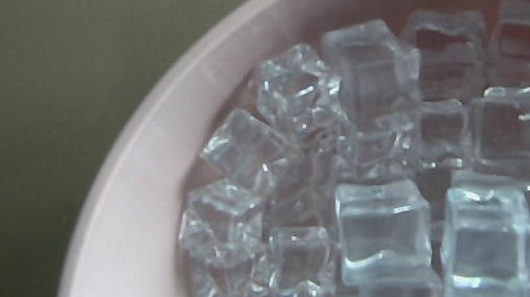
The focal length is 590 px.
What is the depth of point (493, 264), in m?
0.165
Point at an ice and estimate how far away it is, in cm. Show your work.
Pixel: (449, 39)
Opposite edges: (441, 99), (444, 12)
Apparent size = √((444 − 441)² + (99 − 12)²) = 87 px
Actual size ≈ 2.6 cm
Depth = focal length × actual size ÷ apparent size = 590 × 2.6 ÷ 87 = 17.6 cm
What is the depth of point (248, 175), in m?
0.176
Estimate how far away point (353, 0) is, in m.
0.161
